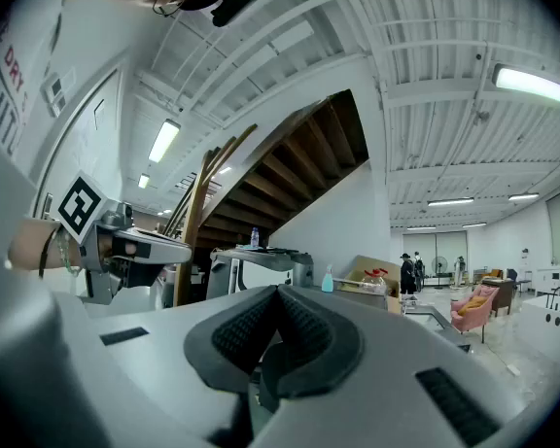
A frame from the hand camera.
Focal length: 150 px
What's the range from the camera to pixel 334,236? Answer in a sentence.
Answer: Pixel 334,236 has a depth from the camera of 205.7cm.
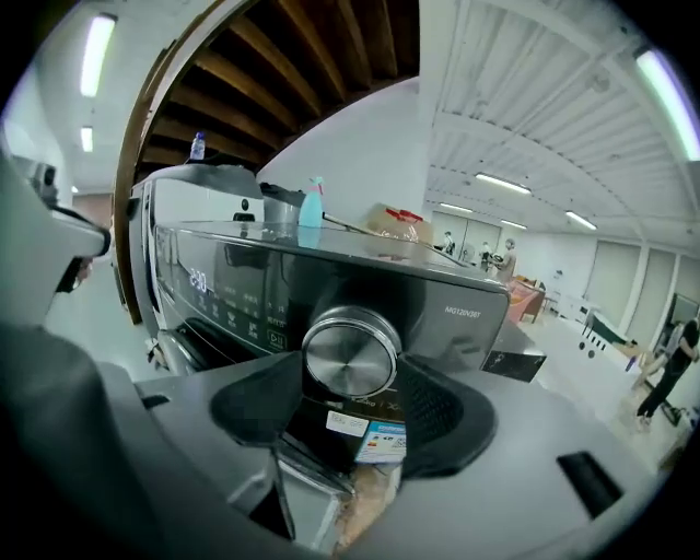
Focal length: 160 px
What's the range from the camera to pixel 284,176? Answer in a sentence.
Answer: Pixel 284,176 has a depth from the camera of 152.0cm.
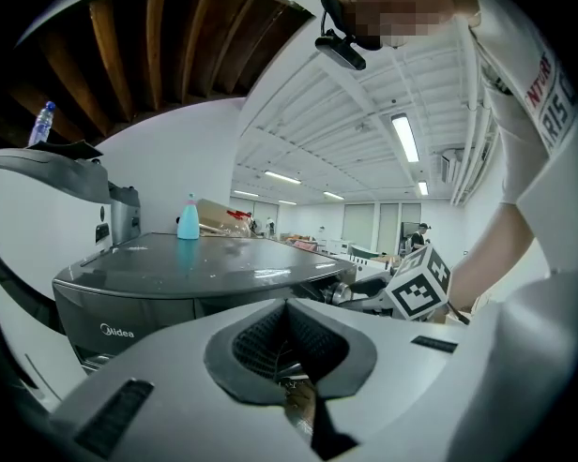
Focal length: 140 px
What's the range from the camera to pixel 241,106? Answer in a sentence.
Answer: Pixel 241,106 has a depth from the camera of 143.7cm.
